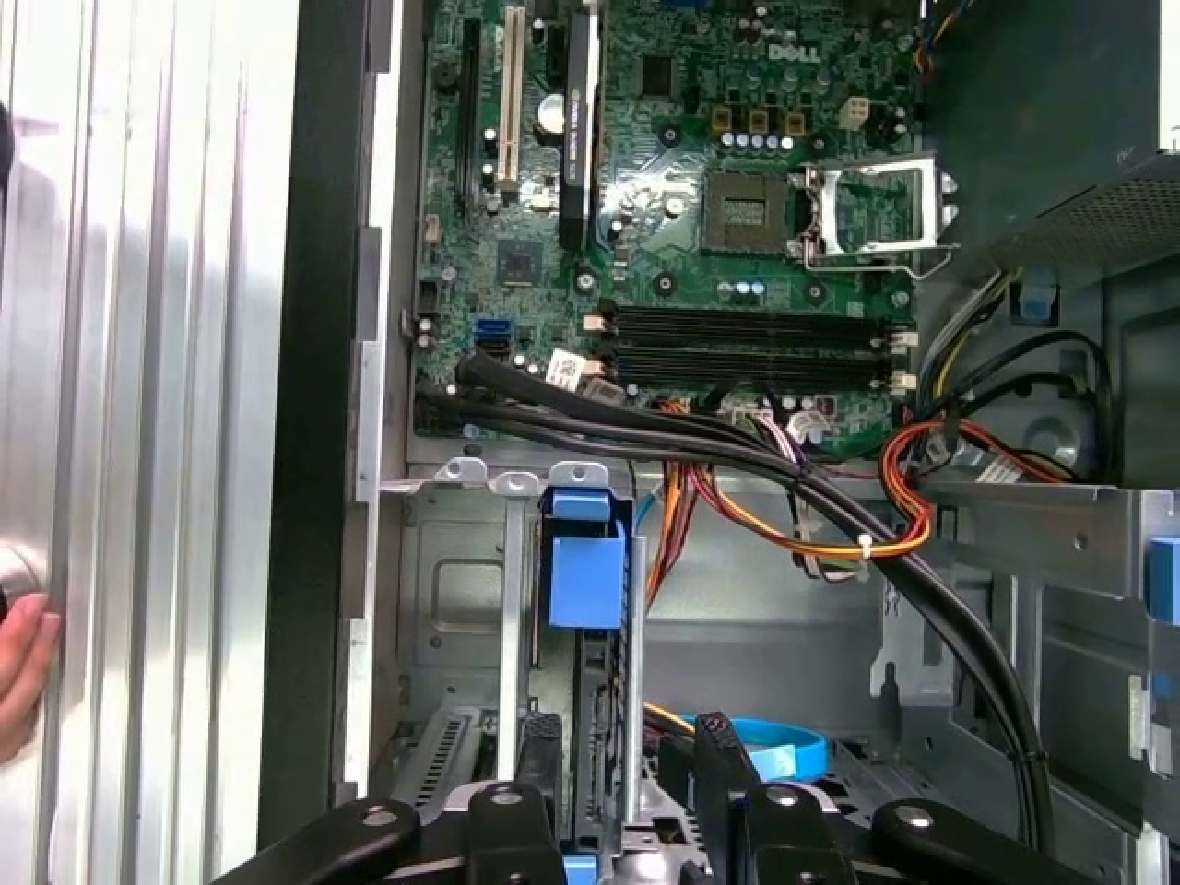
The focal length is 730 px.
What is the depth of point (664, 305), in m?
0.356
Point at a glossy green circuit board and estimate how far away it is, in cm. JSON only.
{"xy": [677, 63], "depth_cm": 36.2}
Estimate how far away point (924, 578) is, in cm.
27.0
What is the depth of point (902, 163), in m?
0.349
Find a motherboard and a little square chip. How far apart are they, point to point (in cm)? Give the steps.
Motherboard: pixel (620, 212), depth ≈ 35.6 cm
Little square chip: pixel (743, 203), depth ≈ 35.9 cm
Gap in the image plane ≈ 6.1 cm
Depth gap = 35.9 − 35.6 = 0.3 cm
Straight-line distance = √(gap in the image plane² + depth gap²) = √(6.1² + 0.3²) = 6.1 cm
